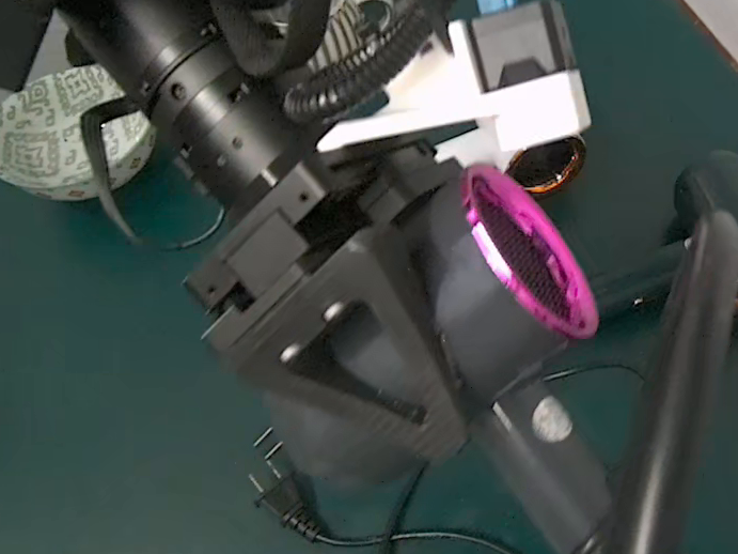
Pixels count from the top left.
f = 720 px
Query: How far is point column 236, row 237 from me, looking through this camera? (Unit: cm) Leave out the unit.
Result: 25.3
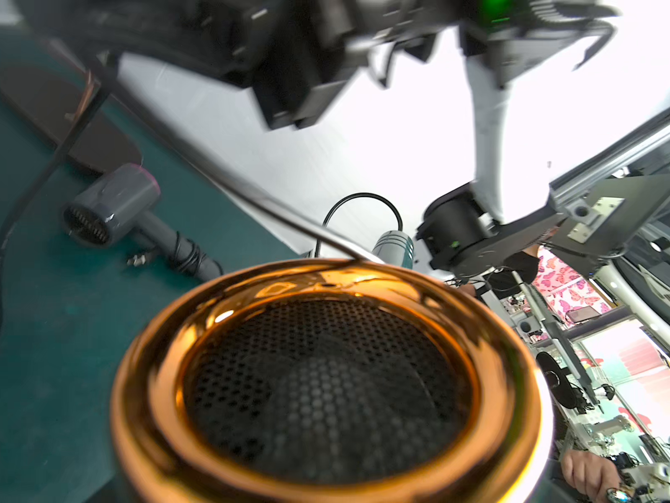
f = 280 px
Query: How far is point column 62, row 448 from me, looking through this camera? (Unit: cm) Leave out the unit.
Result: 26.8
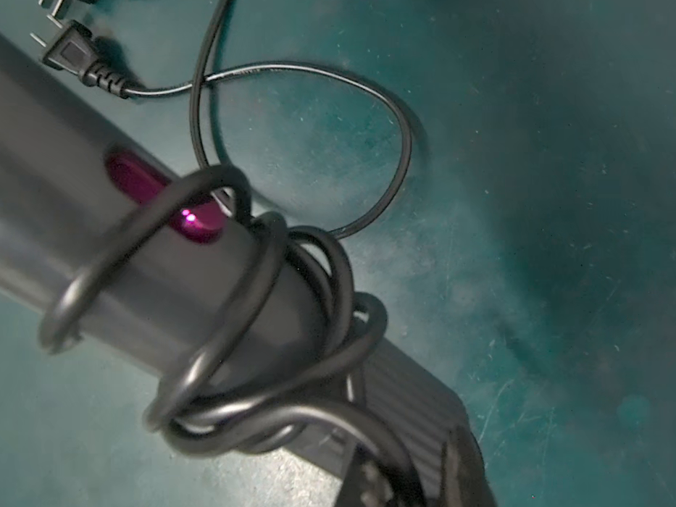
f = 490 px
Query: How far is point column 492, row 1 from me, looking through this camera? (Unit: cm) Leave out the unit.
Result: 22.8
